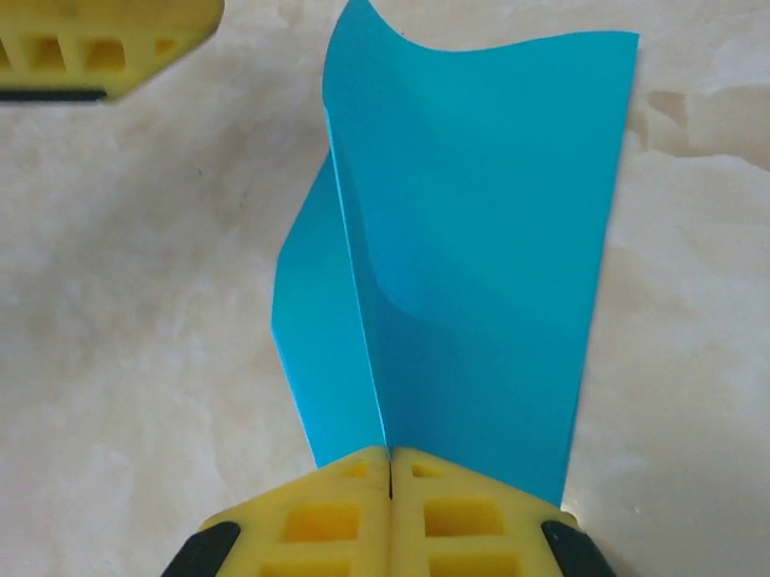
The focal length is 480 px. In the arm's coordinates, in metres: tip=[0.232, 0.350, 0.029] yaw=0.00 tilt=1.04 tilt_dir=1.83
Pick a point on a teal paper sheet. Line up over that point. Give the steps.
Teal paper sheet: at (439, 261)
Spot straight below the gripper: (423, 486)
Gap right in the picture ≈ 0.010 m
Gap up in the picture ≈ 0.057 m
Picture right, in the arm's axes = (cos(yaw), sin(yaw)) = (cos(0.00), sin(0.00)) = (1.000, 0.000)
Picture up, in the arm's axes = (-sin(yaw), cos(yaw)) = (0.000, 1.000)
Move = gap right * picture right + gap up * picture up = 0.010 * (1.000, 0.000) + 0.057 * (0.000, 1.000) = (0.010, 0.057) m
New position = tip + move = (0.232, 0.350) + (0.010, 0.057) = (0.242, 0.407) m
Length of the move = sqrt(0.010^2 + 0.057^2) = 0.058 m
Lined up before the move (within 0.02 m)? 0.058 >= 0.02, so no
